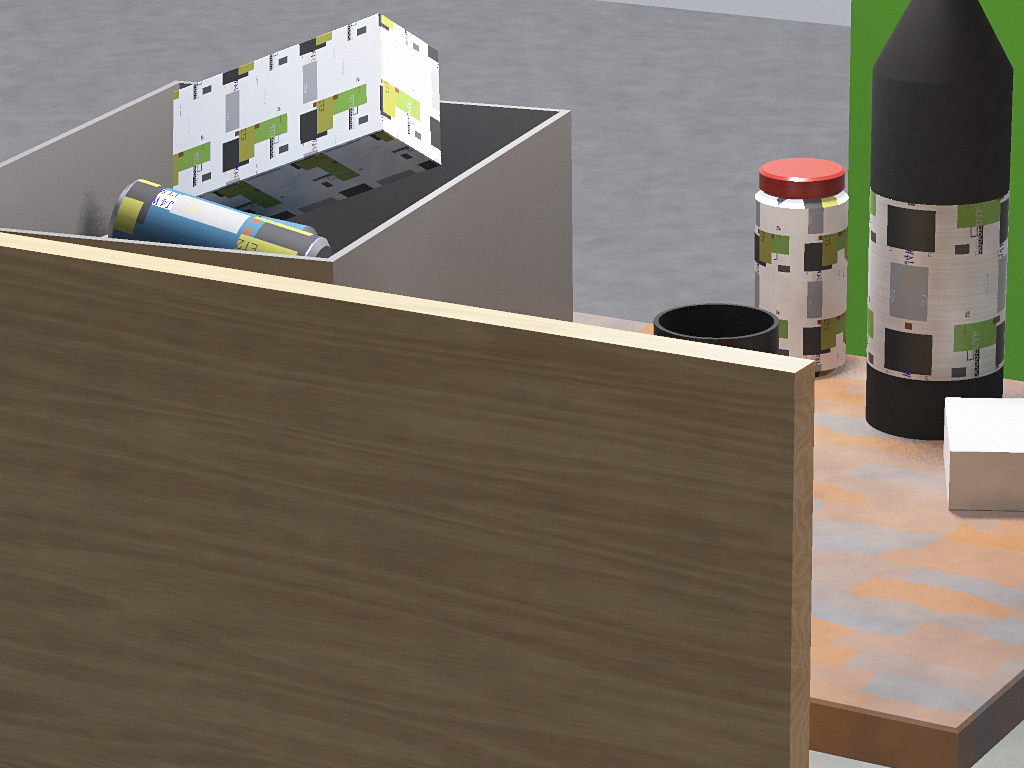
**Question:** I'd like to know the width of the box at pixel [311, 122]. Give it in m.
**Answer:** Roughly 0.10 metres

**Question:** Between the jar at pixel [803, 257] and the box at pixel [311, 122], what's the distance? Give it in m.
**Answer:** Roughly 0.34 metres

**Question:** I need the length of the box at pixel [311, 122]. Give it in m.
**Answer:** Roughly 0.19 metres

